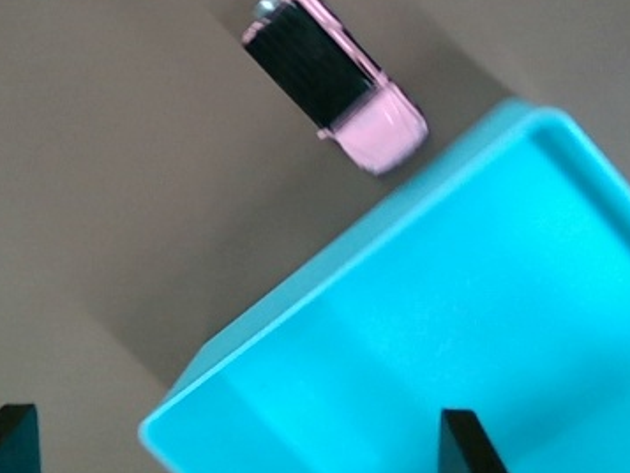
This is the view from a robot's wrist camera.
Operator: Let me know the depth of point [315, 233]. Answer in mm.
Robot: 467
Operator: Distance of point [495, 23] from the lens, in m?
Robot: 0.406
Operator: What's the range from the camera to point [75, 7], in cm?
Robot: 42.7
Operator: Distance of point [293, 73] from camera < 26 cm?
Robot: nope
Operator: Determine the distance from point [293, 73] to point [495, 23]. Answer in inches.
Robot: 5.0
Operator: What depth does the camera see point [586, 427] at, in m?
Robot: 0.474
